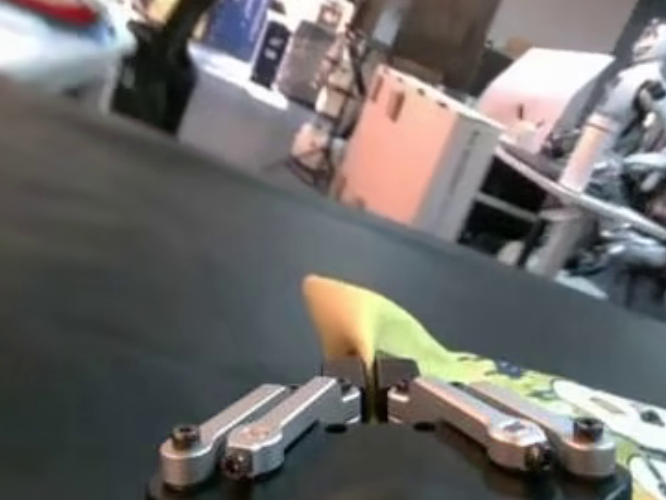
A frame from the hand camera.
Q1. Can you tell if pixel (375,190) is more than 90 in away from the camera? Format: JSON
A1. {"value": false}

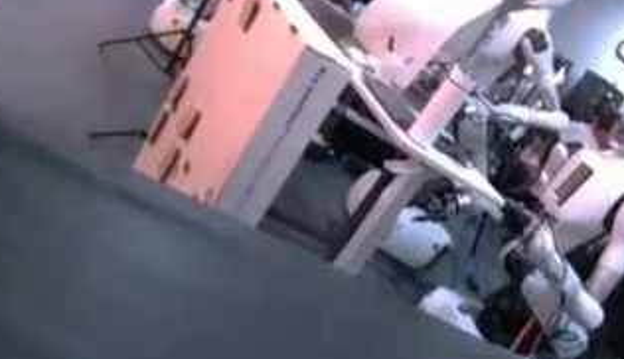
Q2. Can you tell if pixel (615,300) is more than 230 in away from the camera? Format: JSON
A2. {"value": false}

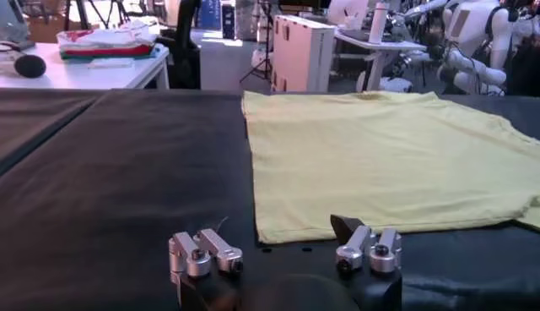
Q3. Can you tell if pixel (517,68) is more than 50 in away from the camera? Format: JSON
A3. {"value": true}

